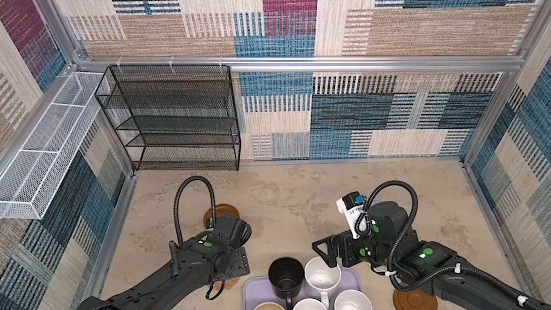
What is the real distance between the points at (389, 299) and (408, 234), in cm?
35.9
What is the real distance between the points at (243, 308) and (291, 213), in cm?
32.9
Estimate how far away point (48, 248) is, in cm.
84.3
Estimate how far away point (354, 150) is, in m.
1.243
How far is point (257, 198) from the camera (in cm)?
113.8
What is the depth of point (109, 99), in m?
0.926
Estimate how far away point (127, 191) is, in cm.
120.3
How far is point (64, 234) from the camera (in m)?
0.903
